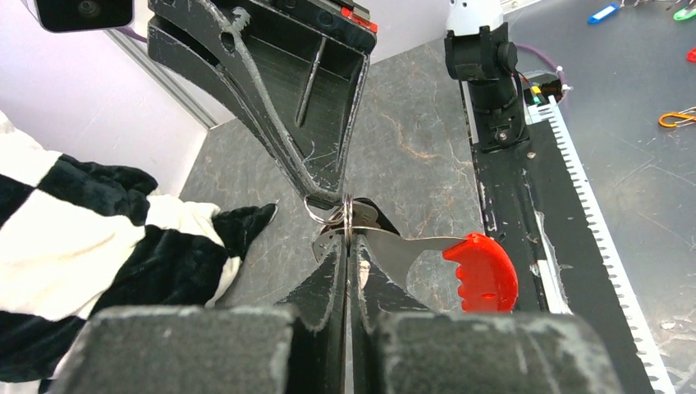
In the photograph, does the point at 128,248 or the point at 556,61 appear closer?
the point at 128,248

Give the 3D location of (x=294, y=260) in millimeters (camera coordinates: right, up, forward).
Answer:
(-98, -103, 587)

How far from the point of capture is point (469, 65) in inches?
18.95

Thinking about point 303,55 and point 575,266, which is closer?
point 303,55

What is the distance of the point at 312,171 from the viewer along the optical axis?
143mm

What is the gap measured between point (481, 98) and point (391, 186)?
0.193 meters

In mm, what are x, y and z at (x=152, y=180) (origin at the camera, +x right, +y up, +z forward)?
(-354, 30, 620)

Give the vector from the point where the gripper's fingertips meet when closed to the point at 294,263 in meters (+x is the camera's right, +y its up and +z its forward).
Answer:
(-0.095, -0.089, 0.434)

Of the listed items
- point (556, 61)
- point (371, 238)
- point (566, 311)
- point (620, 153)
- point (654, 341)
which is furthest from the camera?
point (556, 61)

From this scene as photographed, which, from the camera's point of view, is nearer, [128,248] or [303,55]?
[303,55]

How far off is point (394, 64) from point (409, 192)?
368mm

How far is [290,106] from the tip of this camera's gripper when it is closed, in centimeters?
6.5

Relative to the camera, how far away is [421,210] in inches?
20.88

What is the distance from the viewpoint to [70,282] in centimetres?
45.3

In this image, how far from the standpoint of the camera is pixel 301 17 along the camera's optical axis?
16.4 centimetres

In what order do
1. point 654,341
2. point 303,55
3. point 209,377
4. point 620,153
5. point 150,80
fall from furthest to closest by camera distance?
point 150,80 → point 620,153 → point 654,341 → point 303,55 → point 209,377

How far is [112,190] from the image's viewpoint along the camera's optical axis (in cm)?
54.3

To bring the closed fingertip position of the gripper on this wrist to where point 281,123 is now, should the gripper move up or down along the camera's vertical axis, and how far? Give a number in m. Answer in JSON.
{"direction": "up", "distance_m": 0.049}

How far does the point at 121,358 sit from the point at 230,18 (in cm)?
15.3

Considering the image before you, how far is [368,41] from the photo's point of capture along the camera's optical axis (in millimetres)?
172

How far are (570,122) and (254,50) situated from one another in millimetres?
486

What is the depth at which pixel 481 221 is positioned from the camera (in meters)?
0.476

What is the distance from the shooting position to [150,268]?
19.88 inches

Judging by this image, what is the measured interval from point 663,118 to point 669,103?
29 mm

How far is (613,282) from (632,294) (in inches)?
0.71

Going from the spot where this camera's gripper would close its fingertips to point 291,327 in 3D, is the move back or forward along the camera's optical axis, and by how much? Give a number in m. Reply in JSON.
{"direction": "back", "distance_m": 0.114}

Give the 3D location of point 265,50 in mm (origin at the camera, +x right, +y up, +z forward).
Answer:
(-41, 69, 166)
